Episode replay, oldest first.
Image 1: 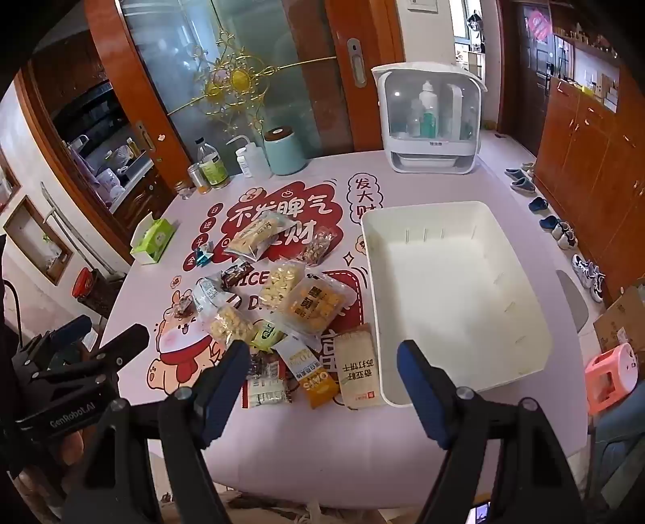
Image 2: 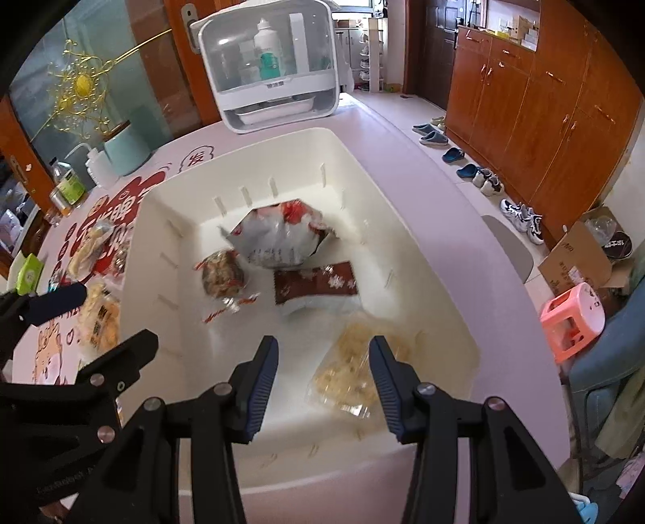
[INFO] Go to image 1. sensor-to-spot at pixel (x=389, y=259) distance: 440 mm
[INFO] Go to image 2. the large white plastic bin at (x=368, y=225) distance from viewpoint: 234 mm
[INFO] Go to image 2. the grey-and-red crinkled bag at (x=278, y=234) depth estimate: 209 mm
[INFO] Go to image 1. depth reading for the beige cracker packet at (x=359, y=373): 326 mm
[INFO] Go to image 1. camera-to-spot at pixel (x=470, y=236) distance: 423 mm
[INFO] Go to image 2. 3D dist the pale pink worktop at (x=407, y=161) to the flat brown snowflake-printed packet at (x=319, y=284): 259 mm
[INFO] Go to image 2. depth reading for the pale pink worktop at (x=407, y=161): 342 mm
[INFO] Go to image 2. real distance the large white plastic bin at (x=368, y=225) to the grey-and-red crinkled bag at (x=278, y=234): 88 mm
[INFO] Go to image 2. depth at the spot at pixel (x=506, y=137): 1065 mm
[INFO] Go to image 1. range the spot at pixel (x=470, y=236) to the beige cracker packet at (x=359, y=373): 339 mm
